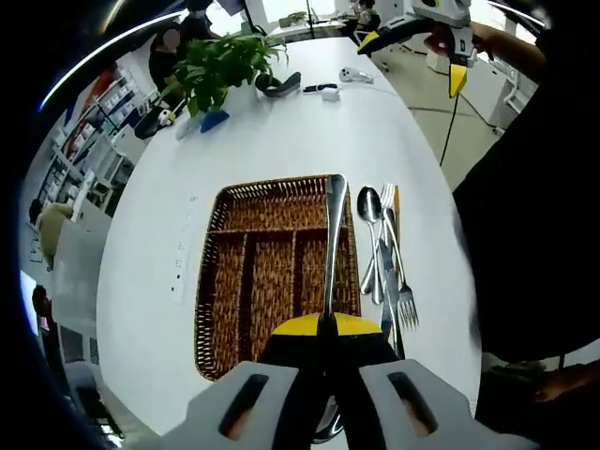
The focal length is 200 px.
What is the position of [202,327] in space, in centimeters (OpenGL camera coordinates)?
(-19.7, -16.5, -26.5)

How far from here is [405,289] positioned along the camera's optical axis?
283mm

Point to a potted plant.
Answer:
[225,61]

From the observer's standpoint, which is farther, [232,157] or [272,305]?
[232,157]

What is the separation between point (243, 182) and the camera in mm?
421

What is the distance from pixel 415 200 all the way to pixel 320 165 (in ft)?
0.689

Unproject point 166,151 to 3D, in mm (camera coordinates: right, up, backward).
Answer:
(-621, 326, -585)

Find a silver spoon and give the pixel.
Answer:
(332, 239)

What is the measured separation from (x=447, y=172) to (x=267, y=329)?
1.479 m

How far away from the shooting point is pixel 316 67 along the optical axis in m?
0.684

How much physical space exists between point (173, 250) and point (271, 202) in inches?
10.59

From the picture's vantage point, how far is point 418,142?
15.93 inches

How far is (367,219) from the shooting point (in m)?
0.336

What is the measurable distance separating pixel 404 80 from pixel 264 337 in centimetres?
282.5

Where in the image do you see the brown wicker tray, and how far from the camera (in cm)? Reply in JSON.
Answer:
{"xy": [203, 300], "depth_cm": 28.6}

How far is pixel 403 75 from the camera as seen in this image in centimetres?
185.1

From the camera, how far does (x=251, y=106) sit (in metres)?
0.564

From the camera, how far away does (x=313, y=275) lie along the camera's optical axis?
30.9 centimetres

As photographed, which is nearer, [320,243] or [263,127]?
[320,243]

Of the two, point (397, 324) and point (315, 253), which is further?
point (315, 253)
